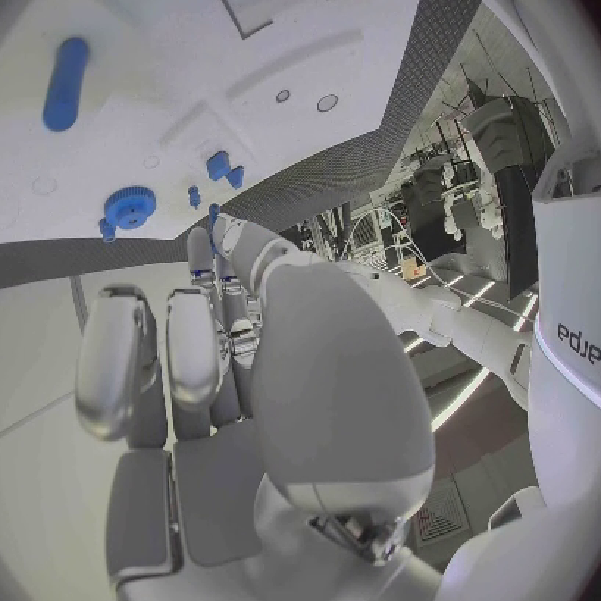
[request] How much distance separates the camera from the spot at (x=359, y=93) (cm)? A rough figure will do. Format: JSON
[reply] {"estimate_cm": 16}
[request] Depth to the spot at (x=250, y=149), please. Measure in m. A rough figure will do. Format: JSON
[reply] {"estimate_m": 0.19}
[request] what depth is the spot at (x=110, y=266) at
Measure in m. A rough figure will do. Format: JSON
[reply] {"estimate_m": 0.27}
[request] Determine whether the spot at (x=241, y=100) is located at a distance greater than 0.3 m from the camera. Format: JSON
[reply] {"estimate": false}
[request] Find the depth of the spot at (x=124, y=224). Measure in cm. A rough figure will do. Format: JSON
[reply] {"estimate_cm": 16}
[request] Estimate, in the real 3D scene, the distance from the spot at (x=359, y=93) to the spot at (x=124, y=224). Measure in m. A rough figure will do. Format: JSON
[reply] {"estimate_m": 0.28}
